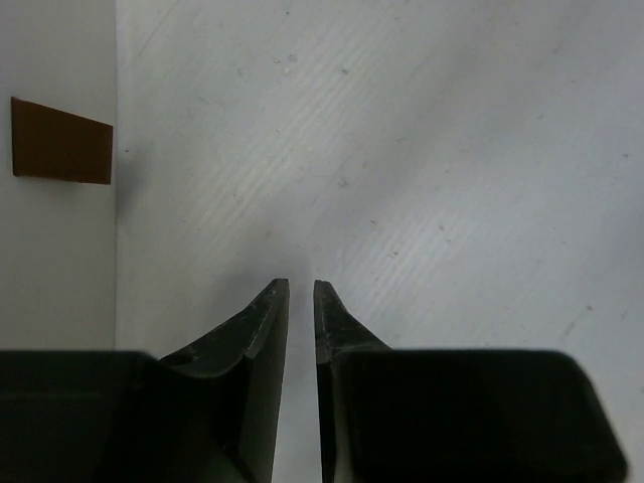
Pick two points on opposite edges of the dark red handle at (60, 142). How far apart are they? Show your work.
Actual span ≈ 2.1 cm
Edges: (56, 179), (64, 110)
Span in the image = √((64 - 56)² + (179 - 110)²) = 69 px
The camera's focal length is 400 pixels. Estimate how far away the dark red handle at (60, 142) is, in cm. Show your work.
Distance = focal length · actual span / span in the image = 400 · 2.1 / 69 = 12.2 cm
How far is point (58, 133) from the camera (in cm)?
11.3
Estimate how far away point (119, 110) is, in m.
0.161
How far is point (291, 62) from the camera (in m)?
0.164
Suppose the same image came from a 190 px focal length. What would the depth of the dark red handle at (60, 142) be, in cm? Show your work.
Distance = focal length · actual span / span in the image = 190 · 2.1 / 69 = 5.8 cm
